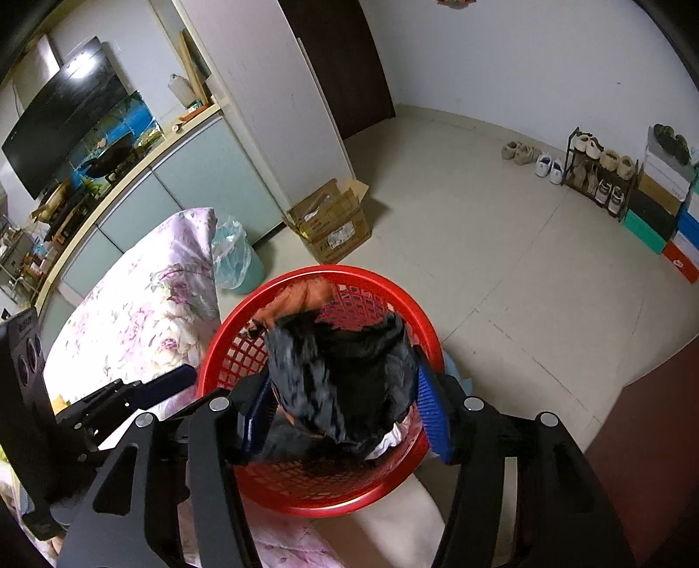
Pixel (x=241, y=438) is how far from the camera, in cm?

7 cm

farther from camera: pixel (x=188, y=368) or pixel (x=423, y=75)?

Pixel (x=423, y=75)

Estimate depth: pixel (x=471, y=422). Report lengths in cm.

7 cm

